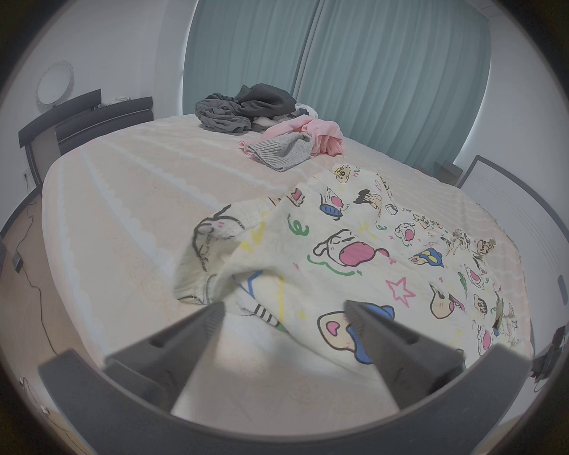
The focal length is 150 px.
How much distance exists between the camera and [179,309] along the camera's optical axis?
0.263 ft

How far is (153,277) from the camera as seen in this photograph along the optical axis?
3.45 inches

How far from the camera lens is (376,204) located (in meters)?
0.21

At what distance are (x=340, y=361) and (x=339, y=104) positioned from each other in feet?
5.47

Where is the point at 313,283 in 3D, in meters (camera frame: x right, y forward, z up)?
(0.020, 0.103, -0.039)

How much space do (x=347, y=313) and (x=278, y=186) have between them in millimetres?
175

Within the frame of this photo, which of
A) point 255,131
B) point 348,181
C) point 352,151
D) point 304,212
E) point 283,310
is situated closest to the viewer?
point 283,310

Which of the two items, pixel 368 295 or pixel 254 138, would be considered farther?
pixel 254 138

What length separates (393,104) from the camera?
0.94 metres

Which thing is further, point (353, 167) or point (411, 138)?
point (411, 138)

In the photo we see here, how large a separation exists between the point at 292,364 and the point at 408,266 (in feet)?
0.43

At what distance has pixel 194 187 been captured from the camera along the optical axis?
0.17 m

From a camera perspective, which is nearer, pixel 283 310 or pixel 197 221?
pixel 283 310

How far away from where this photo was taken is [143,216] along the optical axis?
0.398 feet

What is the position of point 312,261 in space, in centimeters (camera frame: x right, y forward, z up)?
(2.1, 11.2, -2.5)

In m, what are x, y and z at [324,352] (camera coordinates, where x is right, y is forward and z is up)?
(0.026, 0.079, -0.079)

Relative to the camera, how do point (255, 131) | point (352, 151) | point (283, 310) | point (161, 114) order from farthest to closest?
point (161, 114)
point (352, 151)
point (255, 131)
point (283, 310)

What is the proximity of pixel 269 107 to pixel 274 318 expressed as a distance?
0.52 metres

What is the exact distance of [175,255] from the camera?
105mm

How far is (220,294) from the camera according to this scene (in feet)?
0.30

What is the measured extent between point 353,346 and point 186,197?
206 millimetres

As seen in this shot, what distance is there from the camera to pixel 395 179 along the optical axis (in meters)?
0.45
